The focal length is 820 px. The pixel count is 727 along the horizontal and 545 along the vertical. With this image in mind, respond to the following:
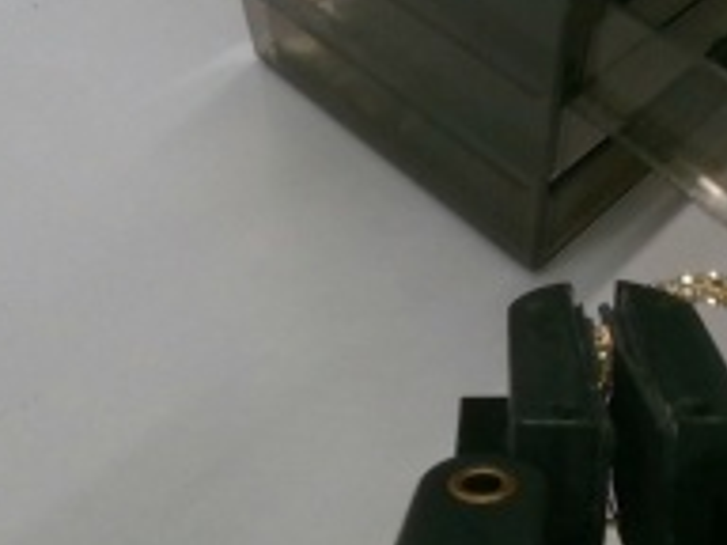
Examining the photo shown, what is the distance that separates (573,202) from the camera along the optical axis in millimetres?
231

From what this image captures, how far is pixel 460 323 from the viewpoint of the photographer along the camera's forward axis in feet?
0.787

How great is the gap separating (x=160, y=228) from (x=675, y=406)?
0.215 meters

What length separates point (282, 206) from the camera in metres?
0.270

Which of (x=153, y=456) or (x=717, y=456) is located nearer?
(x=717, y=456)

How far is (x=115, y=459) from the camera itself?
0.225m

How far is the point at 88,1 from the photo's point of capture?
33.4cm

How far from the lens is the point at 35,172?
286 millimetres

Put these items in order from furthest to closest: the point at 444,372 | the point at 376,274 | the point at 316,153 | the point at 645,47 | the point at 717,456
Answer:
the point at 316,153
the point at 376,274
the point at 444,372
the point at 645,47
the point at 717,456

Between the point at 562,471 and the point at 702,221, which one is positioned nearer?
the point at 562,471

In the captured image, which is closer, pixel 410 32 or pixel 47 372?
pixel 410 32

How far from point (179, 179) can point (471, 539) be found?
231 mm

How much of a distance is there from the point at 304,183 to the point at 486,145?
0.074 meters

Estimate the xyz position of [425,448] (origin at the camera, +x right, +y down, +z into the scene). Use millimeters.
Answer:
(17, 47, 218)

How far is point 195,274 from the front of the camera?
257 millimetres

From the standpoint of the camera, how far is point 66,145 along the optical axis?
0.291 m

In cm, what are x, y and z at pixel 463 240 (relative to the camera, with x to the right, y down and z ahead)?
(3.2, -1.0, 25.7)

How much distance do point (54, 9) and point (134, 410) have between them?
6.89 inches

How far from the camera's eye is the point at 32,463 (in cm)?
22.7

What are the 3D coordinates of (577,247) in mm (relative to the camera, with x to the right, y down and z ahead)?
(68, -8, 253)

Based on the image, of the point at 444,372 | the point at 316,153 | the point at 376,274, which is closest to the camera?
the point at 444,372

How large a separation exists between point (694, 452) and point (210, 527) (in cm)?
16.3

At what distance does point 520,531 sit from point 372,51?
194 millimetres
